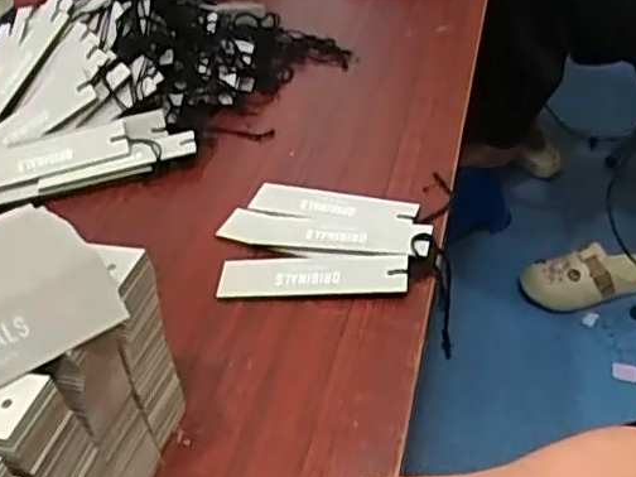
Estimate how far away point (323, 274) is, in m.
0.498
